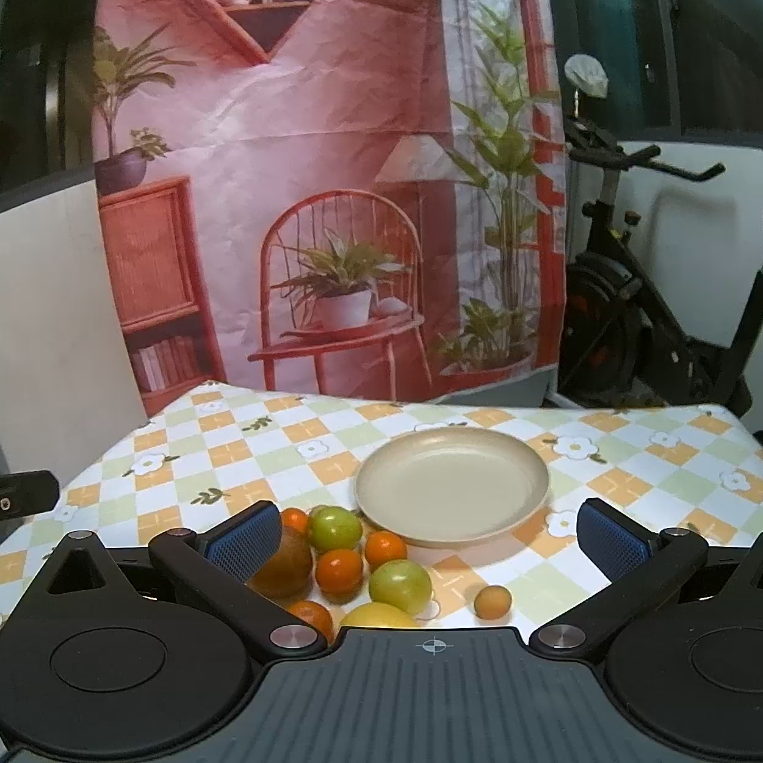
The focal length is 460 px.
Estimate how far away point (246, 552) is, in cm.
10.5
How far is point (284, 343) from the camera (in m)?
1.04
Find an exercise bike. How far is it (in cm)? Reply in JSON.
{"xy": [627, 353], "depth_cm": 135.6}
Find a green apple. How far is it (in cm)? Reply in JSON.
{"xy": [400, 582], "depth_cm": 31.5}
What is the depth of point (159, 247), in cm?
80.7
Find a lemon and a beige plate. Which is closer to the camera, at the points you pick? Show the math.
Lemon: pixel (370, 615), depth ≈ 26.8 cm
Beige plate: pixel (448, 486), depth ≈ 47.5 cm
Comparison: 26.8 < 47.5
Closer: lemon
